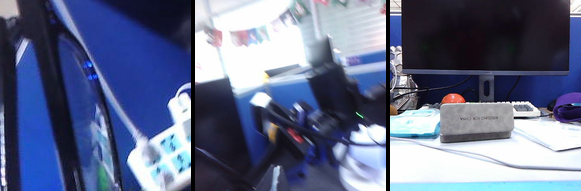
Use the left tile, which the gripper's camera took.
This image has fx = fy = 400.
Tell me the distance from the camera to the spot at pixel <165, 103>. Around 72.7 centimetres.
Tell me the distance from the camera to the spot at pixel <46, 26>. Around 9.3 centimetres.
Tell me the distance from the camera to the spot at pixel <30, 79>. Around 66.9 centimetres.
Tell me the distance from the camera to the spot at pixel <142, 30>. Around 71.4 centimetres.
